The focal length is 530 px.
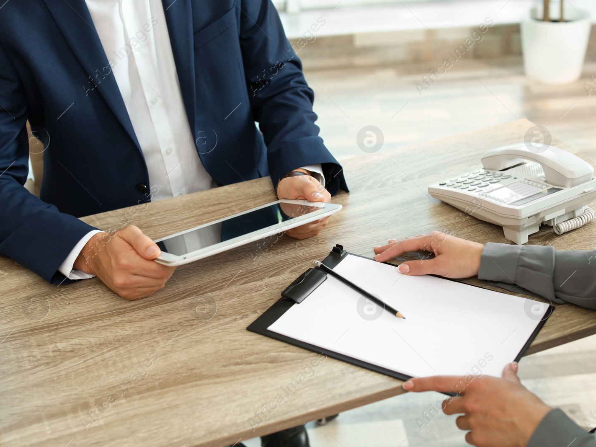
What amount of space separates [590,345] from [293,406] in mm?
1624

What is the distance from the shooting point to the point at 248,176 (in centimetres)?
174

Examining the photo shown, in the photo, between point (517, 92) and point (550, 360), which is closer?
point (550, 360)

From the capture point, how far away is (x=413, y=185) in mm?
1346

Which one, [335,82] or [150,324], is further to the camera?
[335,82]

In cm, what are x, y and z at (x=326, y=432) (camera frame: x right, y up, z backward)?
(10, -69, -176)

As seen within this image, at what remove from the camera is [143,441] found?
76cm

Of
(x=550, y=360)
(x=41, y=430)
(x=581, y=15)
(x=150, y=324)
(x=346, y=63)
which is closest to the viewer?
(x=41, y=430)

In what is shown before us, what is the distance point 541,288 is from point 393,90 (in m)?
3.44

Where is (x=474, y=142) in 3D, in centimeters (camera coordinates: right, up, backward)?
(49, 23, -150)

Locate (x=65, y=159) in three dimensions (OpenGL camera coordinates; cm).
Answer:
(-66, 18, -150)

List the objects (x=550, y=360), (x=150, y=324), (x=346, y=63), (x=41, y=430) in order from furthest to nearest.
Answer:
(x=346, y=63) → (x=550, y=360) → (x=150, y=324) → (x=41, y=430)

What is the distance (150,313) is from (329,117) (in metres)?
3.11

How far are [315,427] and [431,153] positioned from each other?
0.98 metres

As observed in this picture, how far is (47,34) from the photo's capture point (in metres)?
1.31

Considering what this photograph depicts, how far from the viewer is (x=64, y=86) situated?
4.44ft

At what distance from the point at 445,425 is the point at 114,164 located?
132 centimetres

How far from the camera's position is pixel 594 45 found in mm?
4542

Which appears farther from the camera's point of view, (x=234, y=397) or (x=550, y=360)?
(x=550, y=360)

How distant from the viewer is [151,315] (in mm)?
1007

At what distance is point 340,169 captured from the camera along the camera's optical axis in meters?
1.33

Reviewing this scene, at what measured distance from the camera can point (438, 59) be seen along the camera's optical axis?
4644 mm

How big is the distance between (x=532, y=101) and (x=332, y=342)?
350 cm
